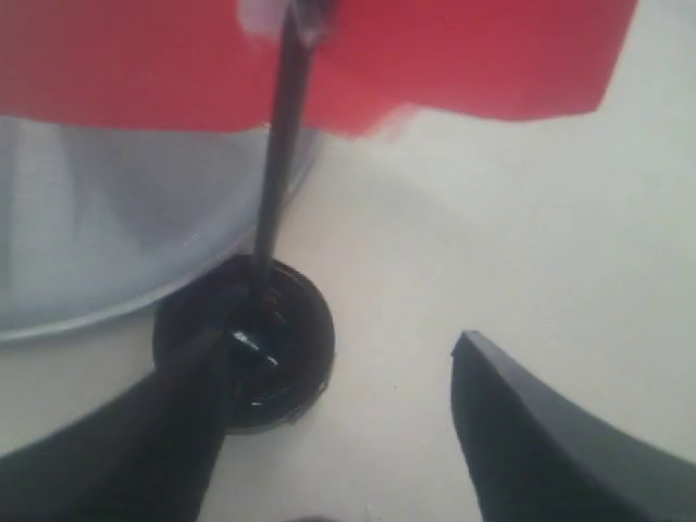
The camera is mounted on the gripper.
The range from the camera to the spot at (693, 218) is 29.0 cm.
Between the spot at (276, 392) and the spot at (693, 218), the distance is 24.2 cm.
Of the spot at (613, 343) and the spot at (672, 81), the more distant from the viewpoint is the spot at (672, 81).
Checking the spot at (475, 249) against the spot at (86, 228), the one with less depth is the spot at (86, 228).
